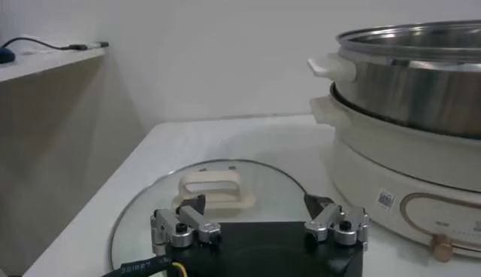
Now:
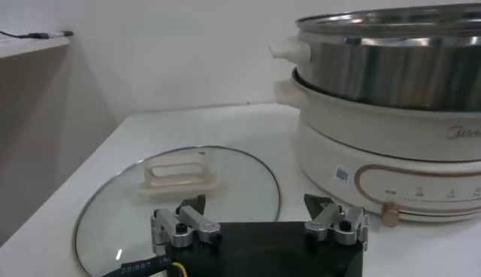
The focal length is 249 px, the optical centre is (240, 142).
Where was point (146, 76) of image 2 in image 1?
[176, 86]
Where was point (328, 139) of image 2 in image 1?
[371, 162]
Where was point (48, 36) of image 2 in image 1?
[86, 47]
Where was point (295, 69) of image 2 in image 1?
[334, 85]
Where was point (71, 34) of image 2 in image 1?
[107, 45]
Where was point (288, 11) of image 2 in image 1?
[321, 23]
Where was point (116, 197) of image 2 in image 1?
[149, 210]
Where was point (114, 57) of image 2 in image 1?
[146, 68]
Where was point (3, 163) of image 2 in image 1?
[41, 166]
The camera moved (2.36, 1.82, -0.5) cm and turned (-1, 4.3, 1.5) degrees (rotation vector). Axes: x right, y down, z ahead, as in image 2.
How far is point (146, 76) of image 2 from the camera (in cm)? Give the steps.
In image 1: (176, 86)
Lens distortion: small
Corrected for the turn = (176, 86) rotated by (1, -4.3, -1.5) degrees = (154, 82)
Shift in x = 154 - 146 = 8 px, too small to triangulate
Estimated depth ≈ 65.4 cm
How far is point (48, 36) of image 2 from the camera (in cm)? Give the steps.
In image 1: (86, 47)
Lens distortion: small
Corrected for the turn = (86, 47) rotated by (1, -4.3, -1.5) degrees = (55, 41)
Shift in x = 55 - 48 = 7 px, too small to triangulate
Estimated depth ≈ 54.6 cm
